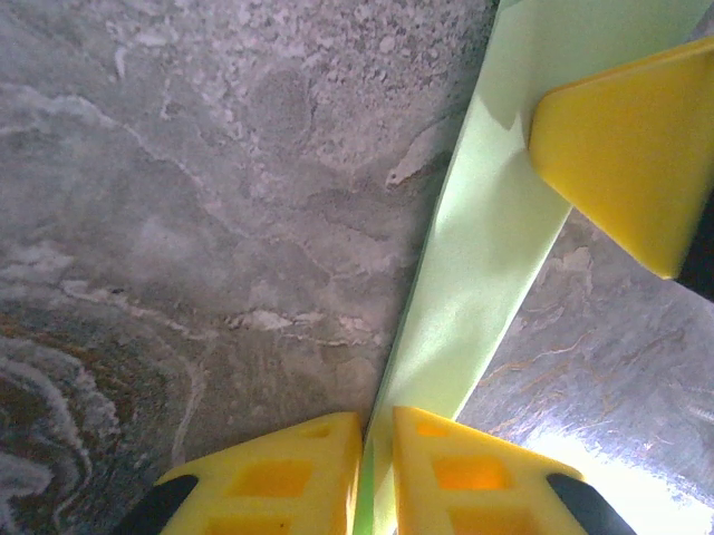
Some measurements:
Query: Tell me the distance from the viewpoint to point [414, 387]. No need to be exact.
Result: 10 cm
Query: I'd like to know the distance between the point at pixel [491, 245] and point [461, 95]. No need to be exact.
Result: 3 cm
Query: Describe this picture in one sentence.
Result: Yellow gripper fingers are at a pale green strip lying across a grey, veined stone-like surface, with another yellow piece at the right edge.
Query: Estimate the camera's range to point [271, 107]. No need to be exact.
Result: 7 cm
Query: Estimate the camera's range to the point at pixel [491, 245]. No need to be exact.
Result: 10 cm
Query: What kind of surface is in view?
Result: A grey, marbled stone-like surface
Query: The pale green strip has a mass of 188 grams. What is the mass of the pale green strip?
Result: The pale green strip has a mass of 188 grams.
